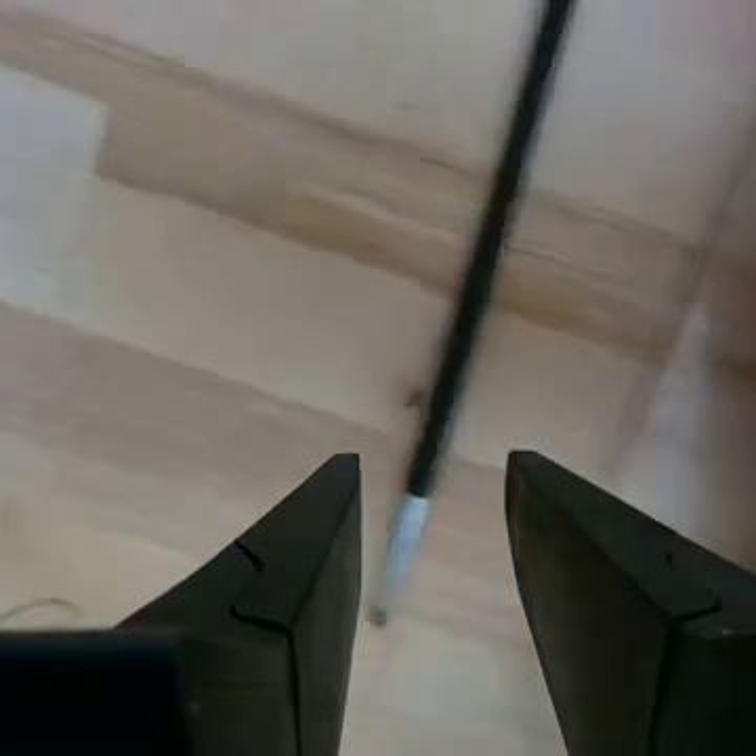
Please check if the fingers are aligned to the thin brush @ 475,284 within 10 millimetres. no
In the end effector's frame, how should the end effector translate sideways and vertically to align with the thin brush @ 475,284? right by 0.8 centimetres, up by 2.4 centimetres
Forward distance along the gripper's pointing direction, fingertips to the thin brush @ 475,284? 4.0 centimetres
